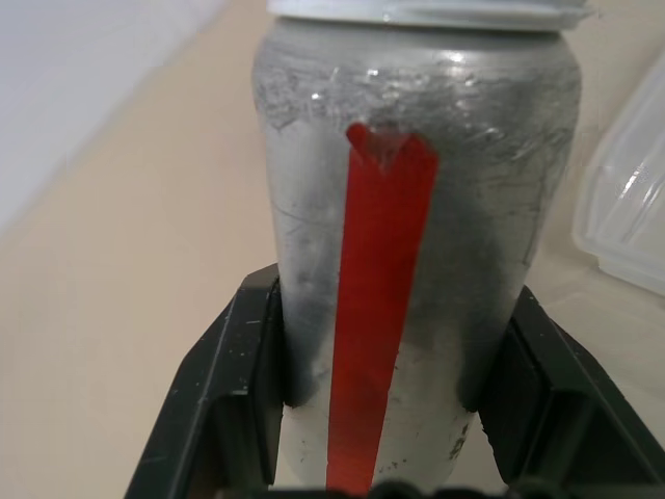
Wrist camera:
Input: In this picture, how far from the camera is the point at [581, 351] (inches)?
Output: approx. 2.6 in
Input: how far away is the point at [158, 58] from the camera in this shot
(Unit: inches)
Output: approx. 17.3 in
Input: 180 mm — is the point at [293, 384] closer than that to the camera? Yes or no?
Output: yes
